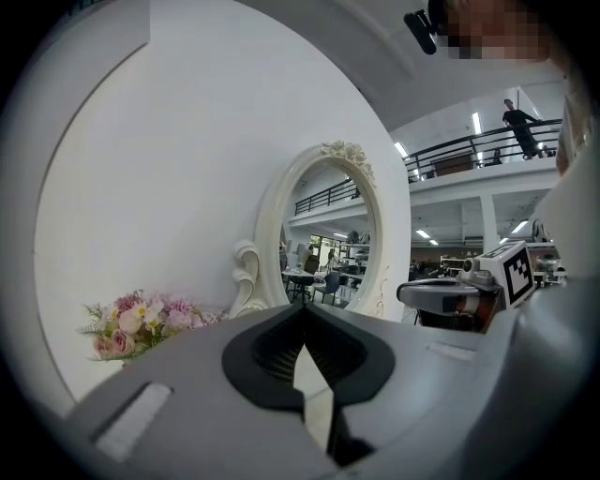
* **point x=398, y=242 z-depth (cm):** 73.9
* **point x=195, y=162 z-depth (cm):** 25.7
* **point x=190, y=220 z-depth (cm):** 25.5
* **point x=226, y=287 z-depth (cm):** 28.9
